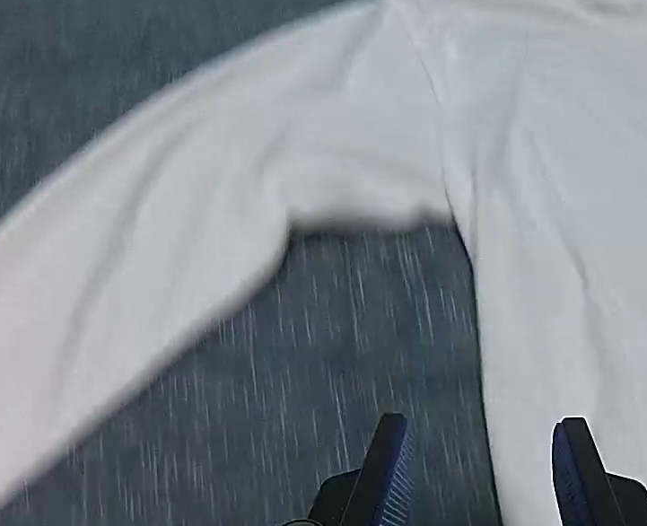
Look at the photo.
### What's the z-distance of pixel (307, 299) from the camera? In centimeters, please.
27.5 centimeters.

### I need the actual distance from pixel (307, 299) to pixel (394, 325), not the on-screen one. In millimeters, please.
45 millimeters.

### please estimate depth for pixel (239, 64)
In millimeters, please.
348 millimeters.

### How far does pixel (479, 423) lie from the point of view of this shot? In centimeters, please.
24.2 centimeters.

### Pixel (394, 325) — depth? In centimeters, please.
26.9 centimeters.

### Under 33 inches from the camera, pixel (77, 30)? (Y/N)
Y.

